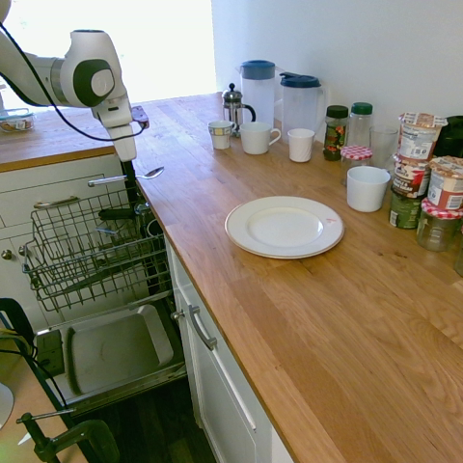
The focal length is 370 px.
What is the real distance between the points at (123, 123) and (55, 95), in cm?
13.7
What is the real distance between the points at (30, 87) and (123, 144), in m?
0.19
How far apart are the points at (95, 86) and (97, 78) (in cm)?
1.7
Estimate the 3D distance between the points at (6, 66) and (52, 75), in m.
0.07
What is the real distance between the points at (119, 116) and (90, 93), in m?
0.09
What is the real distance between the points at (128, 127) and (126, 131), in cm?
1.0
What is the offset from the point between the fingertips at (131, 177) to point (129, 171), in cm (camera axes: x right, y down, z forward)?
0.4, -1.1, -2.5
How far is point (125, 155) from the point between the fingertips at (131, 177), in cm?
14.8
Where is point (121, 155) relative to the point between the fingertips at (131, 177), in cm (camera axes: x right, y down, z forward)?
2.9, -2.6, -14.5
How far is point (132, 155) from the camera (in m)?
0.84
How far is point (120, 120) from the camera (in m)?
0.80
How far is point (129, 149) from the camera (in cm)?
83.3
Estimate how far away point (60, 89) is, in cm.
70.1
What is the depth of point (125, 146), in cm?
82.5
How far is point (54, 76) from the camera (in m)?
0.69
